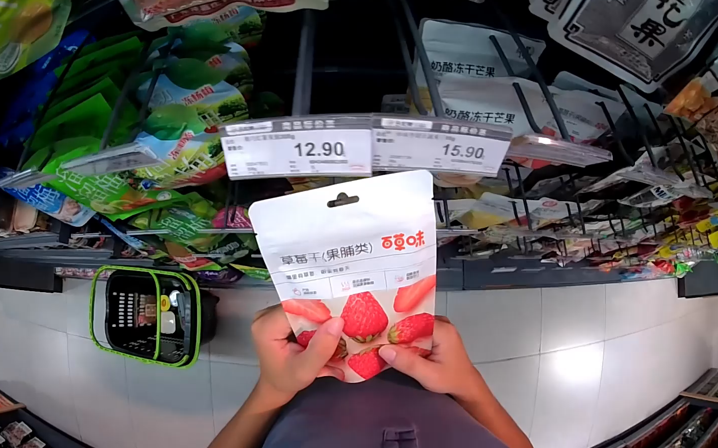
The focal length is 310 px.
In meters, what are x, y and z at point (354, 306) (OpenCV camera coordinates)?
(-0.003, 0.068, 0.249)

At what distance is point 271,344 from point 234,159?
0.163m

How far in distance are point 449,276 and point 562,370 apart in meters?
0.996

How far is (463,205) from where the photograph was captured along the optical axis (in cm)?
59.1

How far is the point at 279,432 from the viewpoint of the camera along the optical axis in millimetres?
235

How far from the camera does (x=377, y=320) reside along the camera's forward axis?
0.256 metres

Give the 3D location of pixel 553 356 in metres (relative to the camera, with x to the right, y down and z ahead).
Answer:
(1.142, 0.731, 1.412)

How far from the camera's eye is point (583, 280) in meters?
1.293

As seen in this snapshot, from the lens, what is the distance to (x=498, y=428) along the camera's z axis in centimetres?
29.9

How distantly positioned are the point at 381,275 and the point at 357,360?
0.321ft

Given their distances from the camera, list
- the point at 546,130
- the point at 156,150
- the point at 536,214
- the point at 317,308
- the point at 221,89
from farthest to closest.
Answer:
the point at 536,214, the point at 546,130, the point at 221,89, the point at 156,150, the point at 317,308

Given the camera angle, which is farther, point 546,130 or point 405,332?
point 546,130

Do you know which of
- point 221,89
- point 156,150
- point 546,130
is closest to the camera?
point 156,150

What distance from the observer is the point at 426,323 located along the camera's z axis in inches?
11.02

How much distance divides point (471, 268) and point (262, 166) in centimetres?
127.5

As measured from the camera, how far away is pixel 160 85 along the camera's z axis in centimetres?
29.3

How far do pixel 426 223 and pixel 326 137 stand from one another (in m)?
0.098

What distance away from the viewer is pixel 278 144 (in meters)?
0.195

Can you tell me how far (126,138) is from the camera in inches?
9.33

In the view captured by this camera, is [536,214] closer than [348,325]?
No

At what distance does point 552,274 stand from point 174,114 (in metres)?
1.497

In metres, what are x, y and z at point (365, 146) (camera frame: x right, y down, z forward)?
(0.005, -0.051, 0.197)

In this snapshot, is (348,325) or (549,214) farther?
(549,214)
